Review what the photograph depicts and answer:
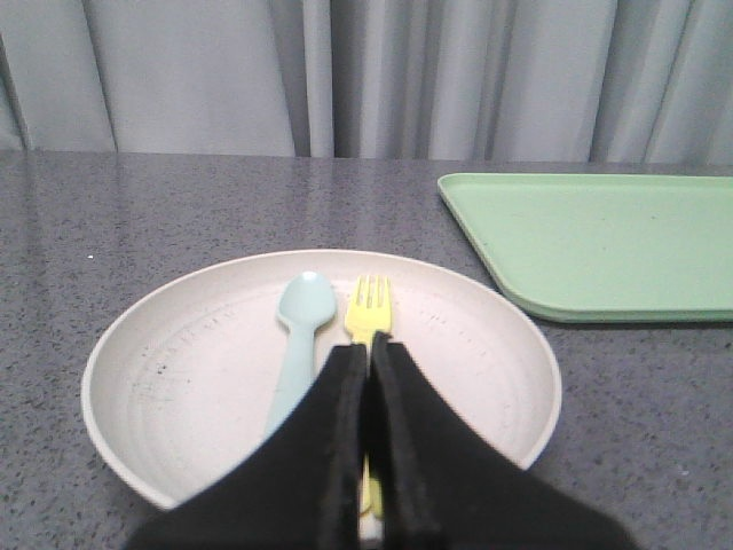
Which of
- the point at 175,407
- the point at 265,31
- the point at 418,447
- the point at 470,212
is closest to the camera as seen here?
the point at 418,447

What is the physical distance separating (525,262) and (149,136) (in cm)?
44.0

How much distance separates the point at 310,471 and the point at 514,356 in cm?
21.8

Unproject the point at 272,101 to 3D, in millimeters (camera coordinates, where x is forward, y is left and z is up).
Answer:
(619, 105, 163)

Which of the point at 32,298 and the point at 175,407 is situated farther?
the point at 32,298

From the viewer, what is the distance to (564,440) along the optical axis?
9.59 inches

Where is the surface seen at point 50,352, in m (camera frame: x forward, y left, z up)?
(0.286, 0.160, -0.052)

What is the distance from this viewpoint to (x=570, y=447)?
239 millimetres

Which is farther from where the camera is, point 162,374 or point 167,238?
point 167,238

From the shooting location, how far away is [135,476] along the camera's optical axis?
0.188 m

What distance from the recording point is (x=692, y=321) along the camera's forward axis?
0.328 meters

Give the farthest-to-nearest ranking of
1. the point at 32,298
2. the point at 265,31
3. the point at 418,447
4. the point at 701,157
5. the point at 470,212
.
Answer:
1. the point at 701,157
2. the point at 265,31
3. the point at 470,212
4. the point at 32,298
5. the point at 418,447

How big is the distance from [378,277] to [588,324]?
126 millimetres

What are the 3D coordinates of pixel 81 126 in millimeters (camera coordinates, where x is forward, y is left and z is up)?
(609, 307, 132)

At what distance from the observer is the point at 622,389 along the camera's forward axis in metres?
0.277

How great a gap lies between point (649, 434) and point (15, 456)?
0.263m

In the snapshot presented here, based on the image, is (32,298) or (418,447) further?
(32,298)

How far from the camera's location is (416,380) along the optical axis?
102 mm

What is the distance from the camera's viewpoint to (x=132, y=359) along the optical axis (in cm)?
25.6

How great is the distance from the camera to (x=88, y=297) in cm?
33.6

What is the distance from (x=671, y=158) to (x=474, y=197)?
0.321 metres

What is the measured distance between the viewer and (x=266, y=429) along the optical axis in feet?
0.756

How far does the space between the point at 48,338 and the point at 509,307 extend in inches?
9.47
